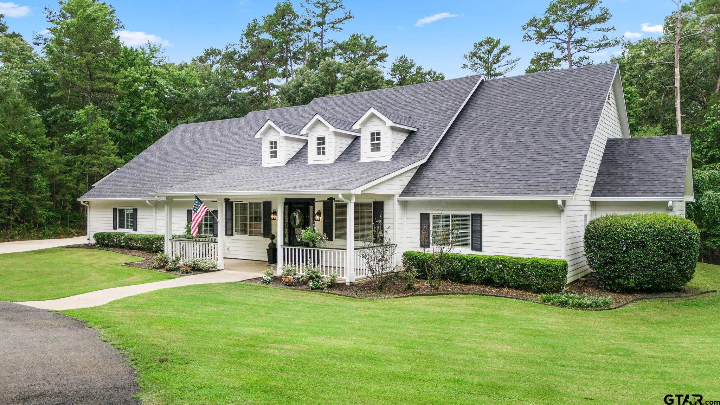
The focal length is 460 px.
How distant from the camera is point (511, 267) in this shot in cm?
1284

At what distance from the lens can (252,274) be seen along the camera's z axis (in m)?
15.6

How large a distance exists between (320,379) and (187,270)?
12.1 m

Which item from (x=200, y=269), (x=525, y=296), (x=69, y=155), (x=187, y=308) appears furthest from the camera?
(x=69, y=155)

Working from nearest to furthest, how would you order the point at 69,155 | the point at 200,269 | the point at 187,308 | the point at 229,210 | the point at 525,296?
the point at 187,308
the point at 525,296
the point at 200,269
the point at 229,210
the point at 69,155

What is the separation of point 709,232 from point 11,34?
208 feet

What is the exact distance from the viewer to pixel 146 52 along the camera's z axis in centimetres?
4103

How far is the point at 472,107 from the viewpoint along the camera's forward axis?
1830 cm

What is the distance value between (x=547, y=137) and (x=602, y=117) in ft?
8.28

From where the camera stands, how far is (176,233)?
21.4 meters

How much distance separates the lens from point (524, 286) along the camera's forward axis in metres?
12.9

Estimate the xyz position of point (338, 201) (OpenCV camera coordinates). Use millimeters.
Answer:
(-778, -32, 16641)

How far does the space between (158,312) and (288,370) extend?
15.7 feet

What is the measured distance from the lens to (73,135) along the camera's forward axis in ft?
99.6

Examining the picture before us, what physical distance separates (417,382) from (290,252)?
33.0 ft

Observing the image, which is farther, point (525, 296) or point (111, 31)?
point (111, 31)

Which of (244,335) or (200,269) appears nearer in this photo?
(244,335)

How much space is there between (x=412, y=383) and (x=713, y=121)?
1039 inches

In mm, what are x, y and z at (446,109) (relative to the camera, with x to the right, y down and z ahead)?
(3425, -3676, 18281)

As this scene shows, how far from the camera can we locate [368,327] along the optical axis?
8602mm

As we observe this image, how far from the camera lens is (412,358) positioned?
652cm

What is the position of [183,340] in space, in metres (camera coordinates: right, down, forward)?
(-2.61, 2.04, 6.84)

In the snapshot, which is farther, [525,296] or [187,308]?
[525,296]
